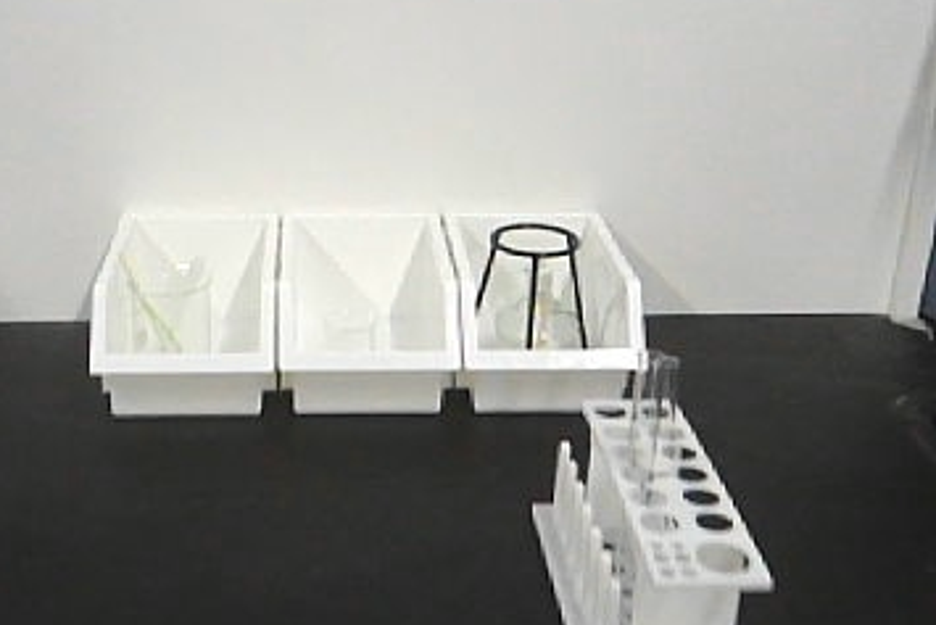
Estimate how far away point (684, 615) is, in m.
0.841
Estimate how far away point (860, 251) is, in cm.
133.7
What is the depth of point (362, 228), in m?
1.294
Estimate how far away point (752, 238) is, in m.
1.315
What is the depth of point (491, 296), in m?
1.306
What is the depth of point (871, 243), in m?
1.332
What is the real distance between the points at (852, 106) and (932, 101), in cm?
7.2
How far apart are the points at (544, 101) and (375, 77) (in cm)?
16.1
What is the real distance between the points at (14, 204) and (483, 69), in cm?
46.9
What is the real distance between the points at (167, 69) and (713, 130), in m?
0.525
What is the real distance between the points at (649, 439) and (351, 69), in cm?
51.7
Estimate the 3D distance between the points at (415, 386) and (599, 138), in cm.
33.4
